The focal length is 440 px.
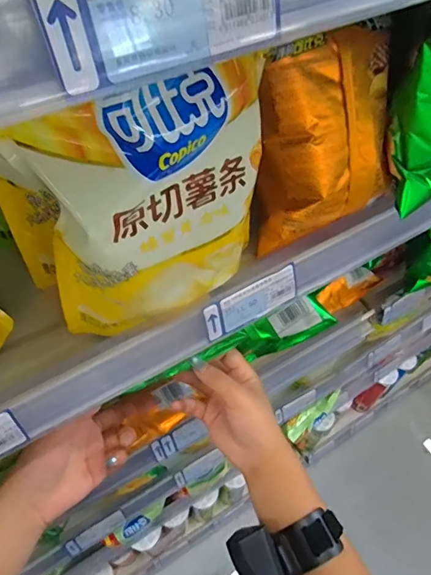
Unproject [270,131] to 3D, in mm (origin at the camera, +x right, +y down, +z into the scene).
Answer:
(45, -126, 358)

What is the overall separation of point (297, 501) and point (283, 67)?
0.35 m

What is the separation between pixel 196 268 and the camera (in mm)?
316

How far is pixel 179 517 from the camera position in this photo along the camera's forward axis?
0.98m

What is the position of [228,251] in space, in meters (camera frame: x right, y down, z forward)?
(0.009, -0.027, 0.325)

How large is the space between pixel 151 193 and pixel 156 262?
0.172 feet

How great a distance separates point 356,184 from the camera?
379 mm

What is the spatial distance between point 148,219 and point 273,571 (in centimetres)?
30.2

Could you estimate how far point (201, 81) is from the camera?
243 millimetres

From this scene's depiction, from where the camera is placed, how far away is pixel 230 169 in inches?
11.09

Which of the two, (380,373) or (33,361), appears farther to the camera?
(380,373)

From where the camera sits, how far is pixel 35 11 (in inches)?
5.53

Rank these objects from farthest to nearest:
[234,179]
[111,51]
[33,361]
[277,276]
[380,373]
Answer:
[380,373] > [277,276] > [33,361] > [234,179] > [111,51]

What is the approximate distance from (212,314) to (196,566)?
1.18 metres

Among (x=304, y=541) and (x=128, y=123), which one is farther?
(x=304, y=541)

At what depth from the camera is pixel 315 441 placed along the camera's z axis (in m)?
1.27

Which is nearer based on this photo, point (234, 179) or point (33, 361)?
point (234, 179)

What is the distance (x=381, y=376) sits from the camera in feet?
3.85

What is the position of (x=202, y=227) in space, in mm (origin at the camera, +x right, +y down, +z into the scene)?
(-9, -40, 296)

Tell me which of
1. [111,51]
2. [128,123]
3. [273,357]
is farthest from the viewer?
[273,357]

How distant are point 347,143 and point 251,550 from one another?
1.116 feet

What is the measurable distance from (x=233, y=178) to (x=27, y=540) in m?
0.33

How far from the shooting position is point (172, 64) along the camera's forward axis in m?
0.17
